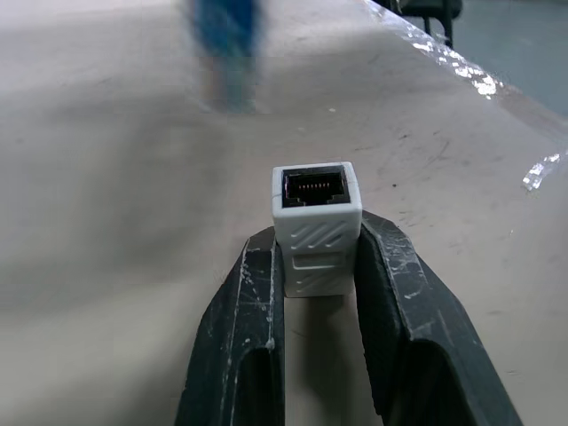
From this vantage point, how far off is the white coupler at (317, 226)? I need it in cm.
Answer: The camera is 8.0 cm from the white coupler at (317, 226).
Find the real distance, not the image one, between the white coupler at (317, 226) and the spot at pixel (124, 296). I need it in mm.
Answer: That's roughly 59 mm.
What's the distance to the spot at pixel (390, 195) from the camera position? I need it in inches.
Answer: 4.9 in or so.
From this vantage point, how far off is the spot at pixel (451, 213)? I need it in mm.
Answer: Somewhere near 117 mm.
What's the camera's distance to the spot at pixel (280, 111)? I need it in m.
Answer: Roughly 0.165 m.
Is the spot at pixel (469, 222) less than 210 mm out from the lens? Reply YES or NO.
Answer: YES
